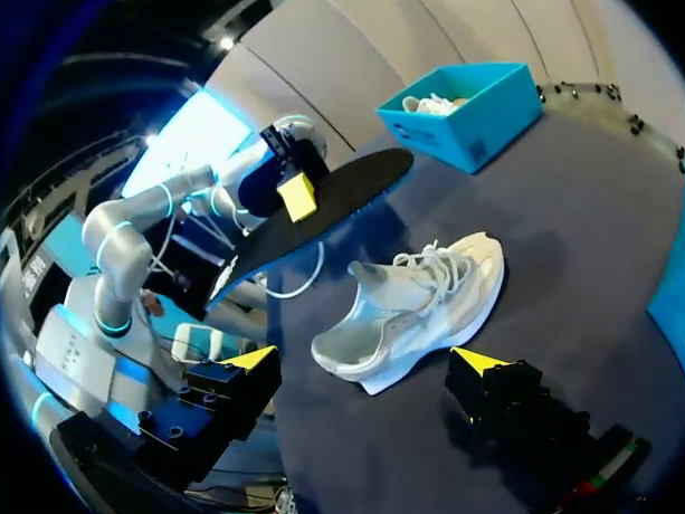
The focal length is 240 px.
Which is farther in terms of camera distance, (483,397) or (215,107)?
(215,107)

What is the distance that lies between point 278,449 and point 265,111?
2.109 meters

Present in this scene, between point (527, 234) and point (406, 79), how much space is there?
5.812 feet

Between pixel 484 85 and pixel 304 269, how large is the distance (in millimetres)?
755

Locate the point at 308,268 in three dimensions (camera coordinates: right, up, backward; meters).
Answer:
(-0.092, -0.032, -0.640)

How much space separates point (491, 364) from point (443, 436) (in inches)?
9.11

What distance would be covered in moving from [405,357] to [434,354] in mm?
60

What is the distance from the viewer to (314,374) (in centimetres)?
41.8

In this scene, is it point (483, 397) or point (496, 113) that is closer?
point (483, 397)

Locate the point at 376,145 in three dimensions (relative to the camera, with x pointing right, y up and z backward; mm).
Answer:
(118, 420, -811)

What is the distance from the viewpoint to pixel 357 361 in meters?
0.291

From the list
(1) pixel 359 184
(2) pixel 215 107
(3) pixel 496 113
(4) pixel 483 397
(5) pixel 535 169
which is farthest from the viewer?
(2) pixel 215 107

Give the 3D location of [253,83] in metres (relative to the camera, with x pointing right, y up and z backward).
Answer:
(-0.737, 1.361, -1.381)

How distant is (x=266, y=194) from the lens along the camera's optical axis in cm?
26.9

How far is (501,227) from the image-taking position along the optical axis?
0.310 meters

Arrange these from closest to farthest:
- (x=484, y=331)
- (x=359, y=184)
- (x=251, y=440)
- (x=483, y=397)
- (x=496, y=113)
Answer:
(x=483, y=397)
(x=359, y=184)
(x=484, y=331)
(x=496, y=113)
(x=251, y=440)

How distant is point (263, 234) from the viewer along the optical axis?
208 millimetres

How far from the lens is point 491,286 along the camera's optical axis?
243mm

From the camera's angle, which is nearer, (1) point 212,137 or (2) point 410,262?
(2) point 410,262

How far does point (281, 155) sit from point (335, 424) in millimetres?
400

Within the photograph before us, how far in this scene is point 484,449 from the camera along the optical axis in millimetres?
165

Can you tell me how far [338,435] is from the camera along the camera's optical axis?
307 millimetres

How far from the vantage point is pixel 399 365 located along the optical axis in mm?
279
